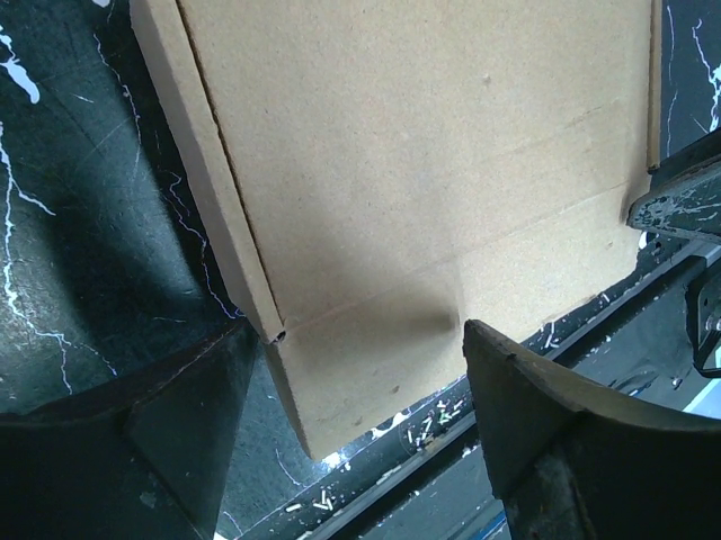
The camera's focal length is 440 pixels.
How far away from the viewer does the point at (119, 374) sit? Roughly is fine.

15 centimeters

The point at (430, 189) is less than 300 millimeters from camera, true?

Yes

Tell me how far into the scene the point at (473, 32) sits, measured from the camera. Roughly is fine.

13 centimeters

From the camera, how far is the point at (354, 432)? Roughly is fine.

14 centimeters

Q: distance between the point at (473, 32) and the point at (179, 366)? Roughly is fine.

12 centimeters

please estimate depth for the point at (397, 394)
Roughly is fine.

15 centimeters

